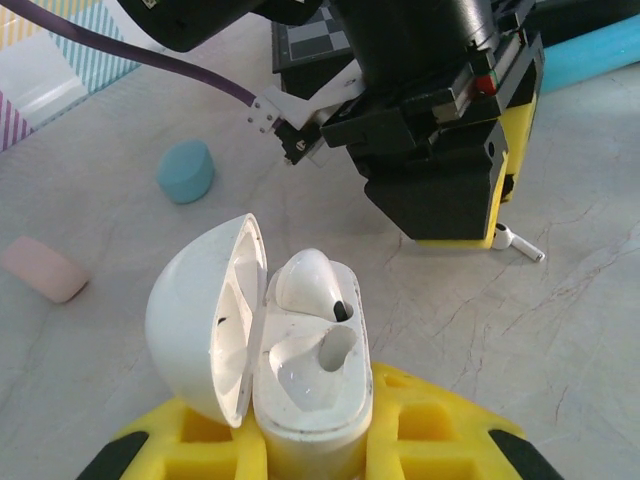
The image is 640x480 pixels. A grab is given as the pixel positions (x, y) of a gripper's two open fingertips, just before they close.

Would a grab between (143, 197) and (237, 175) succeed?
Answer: Yes

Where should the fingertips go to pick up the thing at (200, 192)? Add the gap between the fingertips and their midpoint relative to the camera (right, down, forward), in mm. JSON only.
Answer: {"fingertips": [[153, 184], [230, 170]], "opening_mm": 69, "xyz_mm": [-103, -53, 328]}

